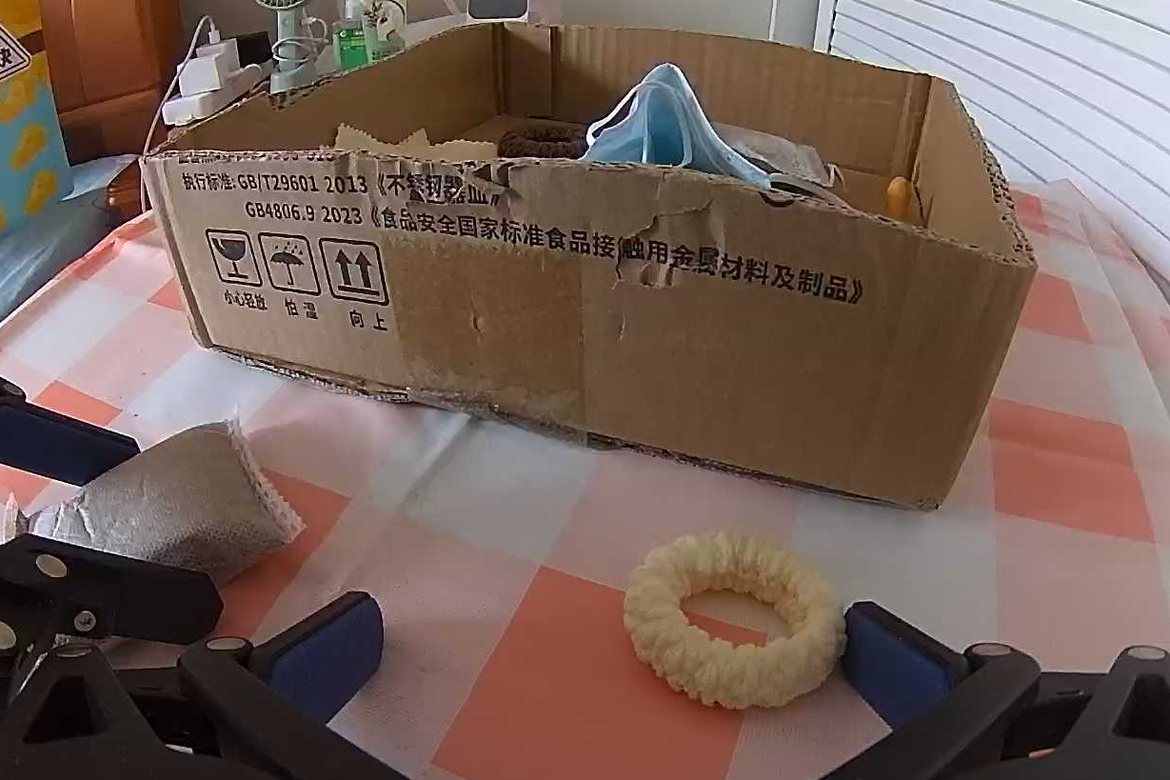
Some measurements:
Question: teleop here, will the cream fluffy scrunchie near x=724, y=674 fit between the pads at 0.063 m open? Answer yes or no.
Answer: Yes.

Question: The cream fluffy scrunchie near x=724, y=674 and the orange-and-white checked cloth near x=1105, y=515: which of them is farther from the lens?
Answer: The orange-and-white checked cloth.

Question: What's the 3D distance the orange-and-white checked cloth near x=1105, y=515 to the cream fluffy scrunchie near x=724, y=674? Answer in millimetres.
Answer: About 129 mm.

